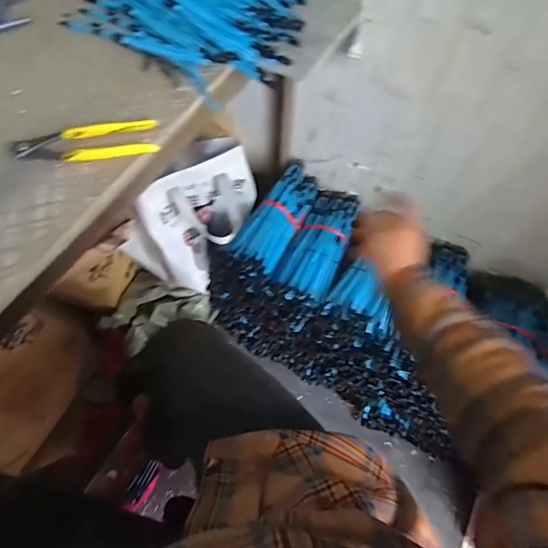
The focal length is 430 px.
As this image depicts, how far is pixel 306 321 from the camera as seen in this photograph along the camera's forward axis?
3.010 feet

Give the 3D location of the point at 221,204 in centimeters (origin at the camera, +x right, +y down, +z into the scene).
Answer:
(-11.6, -15.4, 90.6)

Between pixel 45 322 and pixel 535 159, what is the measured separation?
91.4 cm

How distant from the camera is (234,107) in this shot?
92.9 centimetres

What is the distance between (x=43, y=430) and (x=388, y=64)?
1.074 m

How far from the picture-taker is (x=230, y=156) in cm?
82.2

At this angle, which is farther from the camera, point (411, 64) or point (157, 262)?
point (157, 262)

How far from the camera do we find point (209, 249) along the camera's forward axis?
943 millimetres

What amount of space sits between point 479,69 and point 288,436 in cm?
57.3

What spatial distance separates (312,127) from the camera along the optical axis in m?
0.884

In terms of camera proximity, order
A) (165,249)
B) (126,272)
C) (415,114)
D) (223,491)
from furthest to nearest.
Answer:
(126,272) → (165,249) → (415,114) → (223,491)

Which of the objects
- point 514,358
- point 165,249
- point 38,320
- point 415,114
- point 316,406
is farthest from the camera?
point 316,406

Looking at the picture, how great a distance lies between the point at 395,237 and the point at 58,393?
0.889 m

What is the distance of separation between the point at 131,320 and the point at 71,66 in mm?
670

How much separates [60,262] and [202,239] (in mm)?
466

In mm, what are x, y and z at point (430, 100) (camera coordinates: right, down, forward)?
(256, -288, 692)

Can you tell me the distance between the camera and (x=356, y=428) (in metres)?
1.114

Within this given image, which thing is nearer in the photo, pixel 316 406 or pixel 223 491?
pixel 223 491

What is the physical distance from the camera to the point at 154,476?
3.354ft

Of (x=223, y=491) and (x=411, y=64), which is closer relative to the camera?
(x=223, y=491)

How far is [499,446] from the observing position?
13.17 inches

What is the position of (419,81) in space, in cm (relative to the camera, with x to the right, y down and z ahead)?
(23.4, -31.3, 67.4)

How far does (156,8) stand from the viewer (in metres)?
0.570
